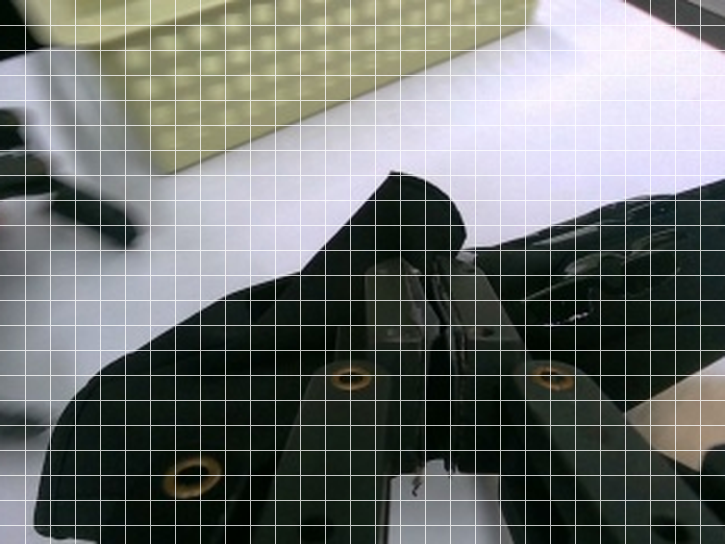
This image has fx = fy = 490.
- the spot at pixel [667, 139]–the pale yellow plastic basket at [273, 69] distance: 22.2 centimetres.
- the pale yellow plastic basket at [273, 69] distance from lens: 25.4 centimetres.
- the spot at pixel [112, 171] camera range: 27.0 centimetres.
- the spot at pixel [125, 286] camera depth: 23.0 centimetres.
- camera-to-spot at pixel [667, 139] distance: 27.2 centimetres.
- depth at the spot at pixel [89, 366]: 20.8 centimetres.
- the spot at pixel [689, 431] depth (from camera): 15.7 centimetres.
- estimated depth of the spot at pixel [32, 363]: 20.9 centimetres.
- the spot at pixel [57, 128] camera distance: 28.9 centimetres.
